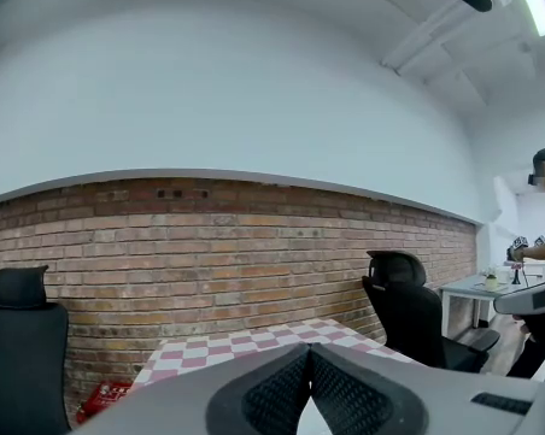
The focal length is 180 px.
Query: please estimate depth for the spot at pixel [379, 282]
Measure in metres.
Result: 0.687 metres
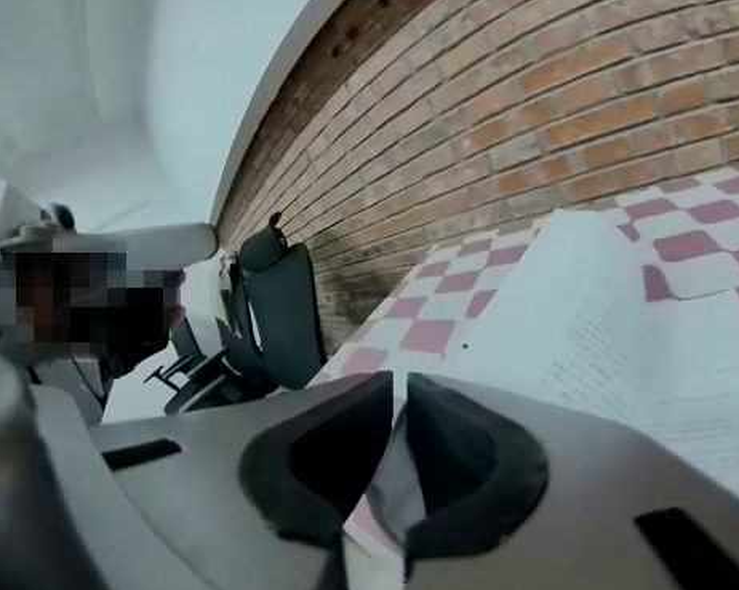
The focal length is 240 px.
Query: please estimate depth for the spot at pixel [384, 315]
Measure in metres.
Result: 0.482 metres
